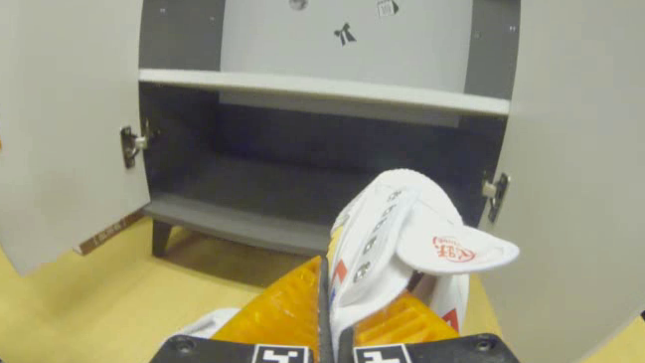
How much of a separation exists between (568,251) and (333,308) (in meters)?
0.19

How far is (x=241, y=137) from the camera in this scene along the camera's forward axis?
64.3cm

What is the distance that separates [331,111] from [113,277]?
1.680ft

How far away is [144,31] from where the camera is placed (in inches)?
13.34

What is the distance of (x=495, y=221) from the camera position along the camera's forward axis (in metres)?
0.32

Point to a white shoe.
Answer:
[402,237]

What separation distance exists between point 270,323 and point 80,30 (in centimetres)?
36.2

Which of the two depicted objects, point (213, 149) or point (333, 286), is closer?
point (333, 286)

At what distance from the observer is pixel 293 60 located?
0.57 metres

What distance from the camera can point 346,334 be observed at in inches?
3.65

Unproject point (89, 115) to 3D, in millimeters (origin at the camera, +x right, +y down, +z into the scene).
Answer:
(-271, -73, 289)

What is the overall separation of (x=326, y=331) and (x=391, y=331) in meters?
0.02

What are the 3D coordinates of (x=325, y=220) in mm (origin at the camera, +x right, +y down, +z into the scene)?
(4, 60, 427)

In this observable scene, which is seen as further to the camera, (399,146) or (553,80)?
(399,146)

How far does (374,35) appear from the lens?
1.718 ft

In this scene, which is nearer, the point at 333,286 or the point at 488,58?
the point at 333,286

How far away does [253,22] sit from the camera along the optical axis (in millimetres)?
549

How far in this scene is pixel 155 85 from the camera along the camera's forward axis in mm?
400
